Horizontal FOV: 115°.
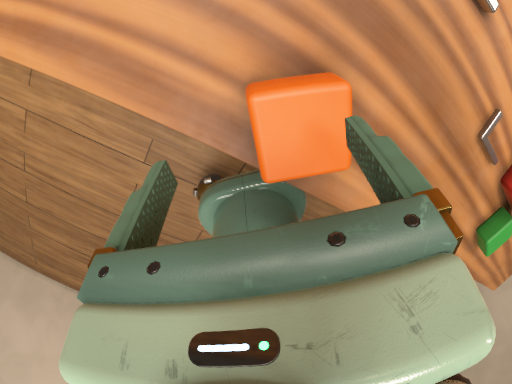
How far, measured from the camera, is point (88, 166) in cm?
113.0

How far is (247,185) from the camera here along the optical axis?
0.97 meters

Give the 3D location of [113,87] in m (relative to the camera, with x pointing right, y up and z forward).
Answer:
(-0.144, 0.105, 0.214)

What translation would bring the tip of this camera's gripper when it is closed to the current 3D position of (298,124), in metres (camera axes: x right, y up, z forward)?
(0.036, 0.031, 0.053)

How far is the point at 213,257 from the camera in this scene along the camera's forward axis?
64mm

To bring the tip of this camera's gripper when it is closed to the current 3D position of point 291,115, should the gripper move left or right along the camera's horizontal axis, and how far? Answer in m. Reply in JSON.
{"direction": "right", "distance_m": 0.029}

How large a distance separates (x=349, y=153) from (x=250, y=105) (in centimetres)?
10.2

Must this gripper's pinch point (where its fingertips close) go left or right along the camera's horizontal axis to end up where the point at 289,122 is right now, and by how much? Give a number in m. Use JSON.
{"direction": "right", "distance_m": 0.028}

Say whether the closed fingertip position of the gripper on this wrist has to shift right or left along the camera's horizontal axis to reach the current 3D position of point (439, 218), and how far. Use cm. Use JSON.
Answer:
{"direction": "right", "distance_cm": 4.8}

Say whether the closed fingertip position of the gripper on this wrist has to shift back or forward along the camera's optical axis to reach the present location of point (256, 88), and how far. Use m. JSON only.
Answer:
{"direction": "forward", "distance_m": 0.049}

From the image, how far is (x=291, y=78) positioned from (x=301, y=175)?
0.297 ft

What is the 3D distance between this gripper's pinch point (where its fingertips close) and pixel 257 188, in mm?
823

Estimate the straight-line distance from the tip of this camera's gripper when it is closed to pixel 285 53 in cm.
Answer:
12.4

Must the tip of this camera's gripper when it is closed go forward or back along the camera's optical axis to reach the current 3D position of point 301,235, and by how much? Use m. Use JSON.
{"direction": "back", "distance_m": 0.088}

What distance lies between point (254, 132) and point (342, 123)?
7.6 centimetres

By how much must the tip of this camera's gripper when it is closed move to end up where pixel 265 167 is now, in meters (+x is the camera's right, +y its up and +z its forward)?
(0.009, -0.003, 0.077)

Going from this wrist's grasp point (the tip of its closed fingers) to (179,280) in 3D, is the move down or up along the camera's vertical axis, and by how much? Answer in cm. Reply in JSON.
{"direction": "down", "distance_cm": 4.7}

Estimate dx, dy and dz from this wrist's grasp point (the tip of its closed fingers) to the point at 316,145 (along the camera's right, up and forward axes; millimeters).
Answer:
(54, 16, 66)

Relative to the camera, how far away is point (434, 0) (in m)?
0.17

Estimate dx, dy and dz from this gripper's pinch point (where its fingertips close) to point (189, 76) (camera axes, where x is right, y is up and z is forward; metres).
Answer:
(-0.063, 0.085, 0.067)
